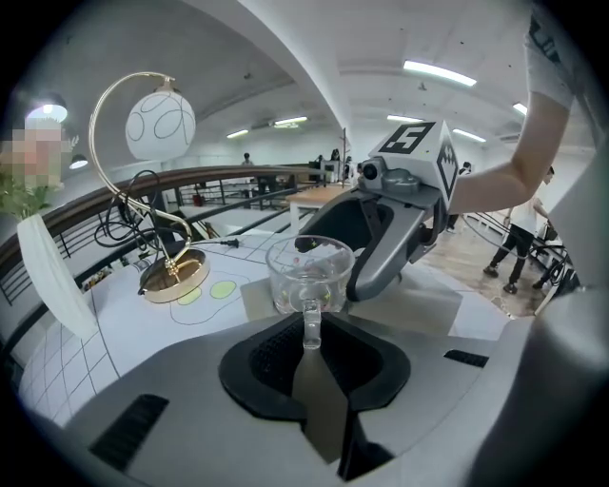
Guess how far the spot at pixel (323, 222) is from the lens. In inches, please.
6.9 in

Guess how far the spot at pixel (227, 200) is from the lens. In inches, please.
144.7 in

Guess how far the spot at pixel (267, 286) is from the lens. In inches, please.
6.5 in

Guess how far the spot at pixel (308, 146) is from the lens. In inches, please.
177.9 in

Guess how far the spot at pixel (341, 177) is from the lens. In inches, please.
109.0 in

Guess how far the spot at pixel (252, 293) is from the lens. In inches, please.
6.1 in

